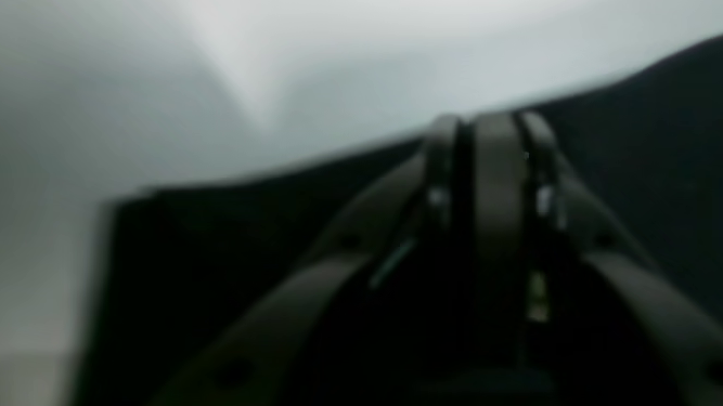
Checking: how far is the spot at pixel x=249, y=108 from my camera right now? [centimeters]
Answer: Approximately 20.8 centimeters.
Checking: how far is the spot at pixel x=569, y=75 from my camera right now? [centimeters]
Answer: Approximately 20.3 centimeters.
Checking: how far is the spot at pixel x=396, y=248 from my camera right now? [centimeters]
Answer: Approximately 8.6 centimeters.
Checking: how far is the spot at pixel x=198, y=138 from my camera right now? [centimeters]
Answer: Approximately 20.9 centimeters.
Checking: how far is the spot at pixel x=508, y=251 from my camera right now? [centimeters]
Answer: Approximately 9.6 centimeters.
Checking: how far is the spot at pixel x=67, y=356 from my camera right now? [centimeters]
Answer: Approximately 20.8 centimeters.
